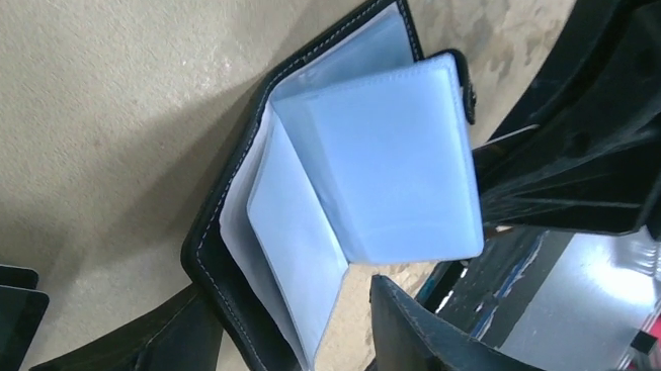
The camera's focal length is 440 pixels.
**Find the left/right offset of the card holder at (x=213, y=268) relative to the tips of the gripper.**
0.9 inches to the left to line up with the card holder at (x=213, y=268).

